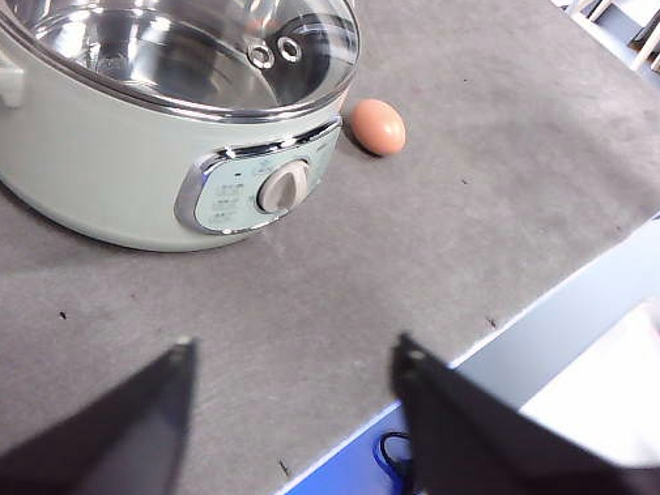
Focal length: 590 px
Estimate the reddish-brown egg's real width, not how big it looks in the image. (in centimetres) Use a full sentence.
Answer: Edge to edge, the reddish-brown egg spans 4.9 cm.
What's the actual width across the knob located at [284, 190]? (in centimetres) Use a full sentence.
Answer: To fit around the knob located at [284, 190], the fingers should spread 3.6 cm.
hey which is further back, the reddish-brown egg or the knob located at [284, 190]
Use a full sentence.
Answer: Of the pair the reddish-brown egg and the knob located at [284, 190], the one farther out is the reddish-brown egg.
